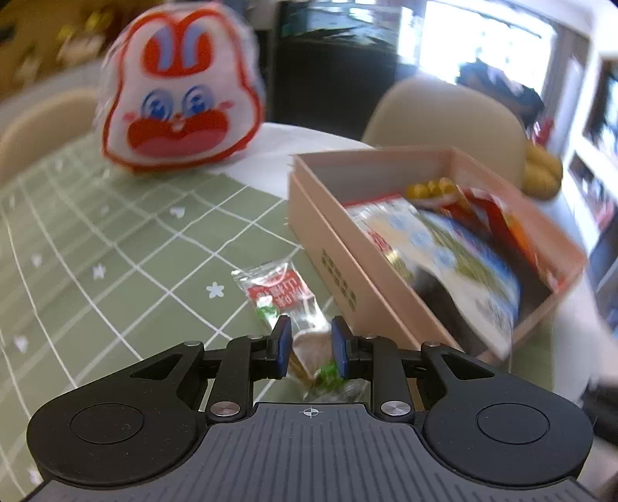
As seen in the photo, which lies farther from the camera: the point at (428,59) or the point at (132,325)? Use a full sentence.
Out of the point at (428,59) and the point at (132,325), the one further from the camera is the point at (428,59).
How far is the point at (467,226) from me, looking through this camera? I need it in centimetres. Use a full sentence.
In camera coordinates, the point at (467,226) has a depth of 20.0 cm.
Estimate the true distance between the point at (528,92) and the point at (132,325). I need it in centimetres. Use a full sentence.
As the crow flies, the point at (528,92) to the point at (132,325) is 254.3 cm.
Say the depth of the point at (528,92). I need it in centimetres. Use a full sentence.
The point at (528,92) appears at a camera distance of 144.9 cm.
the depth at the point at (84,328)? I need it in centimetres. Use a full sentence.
The image puts the point at (84,328) at a depth of 16.0 cm.
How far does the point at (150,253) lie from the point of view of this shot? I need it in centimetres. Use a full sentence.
In this image, the depth of the point at (150,253) is roughly 22.1 cm.
